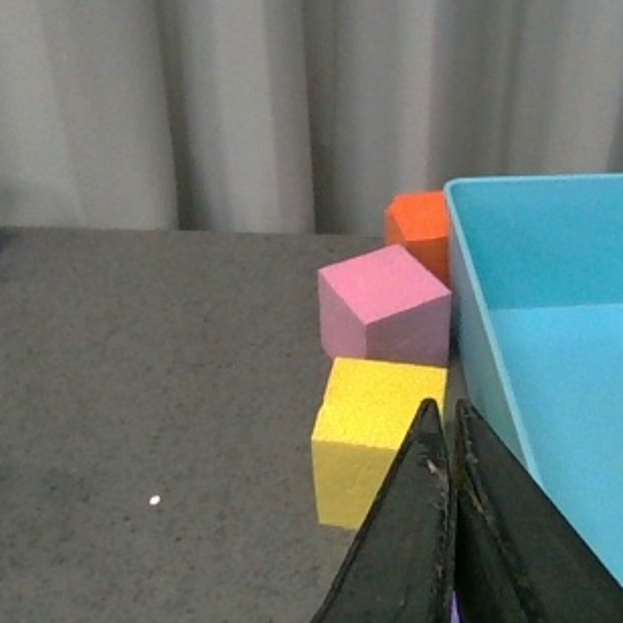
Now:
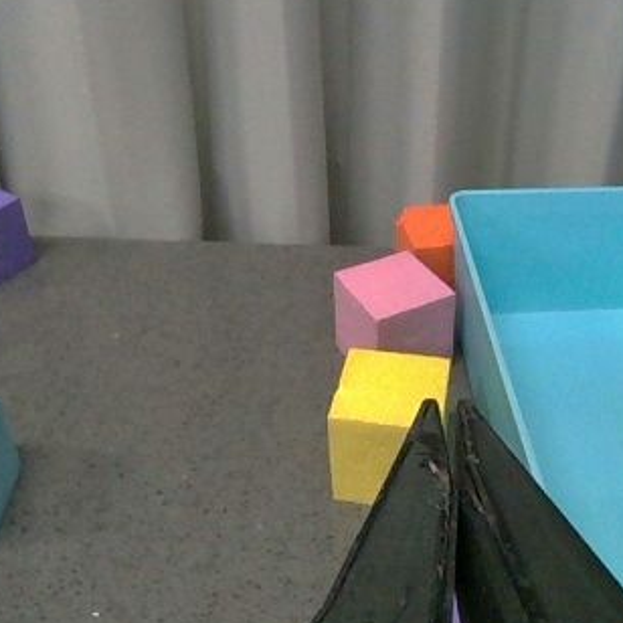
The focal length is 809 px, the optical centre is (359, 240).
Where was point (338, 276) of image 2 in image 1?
[323, 273]
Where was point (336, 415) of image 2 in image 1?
[321, 436]
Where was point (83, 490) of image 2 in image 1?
[43, 516]
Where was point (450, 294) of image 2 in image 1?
[444, 292]
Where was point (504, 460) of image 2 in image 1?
on the gripper
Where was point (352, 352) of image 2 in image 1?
[339, 362]
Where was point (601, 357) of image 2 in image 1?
[608, 357]
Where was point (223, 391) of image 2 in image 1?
[199, 400]
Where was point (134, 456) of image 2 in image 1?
[100, 475]
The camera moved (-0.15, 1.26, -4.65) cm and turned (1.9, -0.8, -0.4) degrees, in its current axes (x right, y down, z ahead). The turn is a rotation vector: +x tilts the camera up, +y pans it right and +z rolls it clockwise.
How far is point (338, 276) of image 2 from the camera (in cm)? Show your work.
Match in image 1: (323, 273)
Lens distortion: small
Corrected for the turn = (323, 273) rotated by (-1.9, 0.8, 0.4) degrees = (334, 300)
Disparity in y = 300 - 276 = 24 px
Pixels from centre = 300 - 240 = 60 px
Depth = (focal length × move down - pixels from centre × move ahead) / disparity = (809 × 1.26 - 60 × (-4.65)) / 24 = (1019.34 - (-279)) / 24 = 1298.34 / 24 = 54.1 cm
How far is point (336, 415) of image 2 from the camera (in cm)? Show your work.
Match in image 1: (321, 436)
Lens distortion: small
Corrected for the turn = (321, 436) rotated by (-1.9, 0.8, 0.4) degrees = (331, 464)
Disparity in y = 464 - 415 = 49 px
Pixels from centre = 464 - 240 = 224 px
Depth = (focal length × move down - pixels from centre × move ahead) / disparity = (809 × 1.26 - 224 × (-4.65)) / 49 = (1019.34 - (-1041.6)) / 49 = 2060.94 / 49 = 42.1 cm
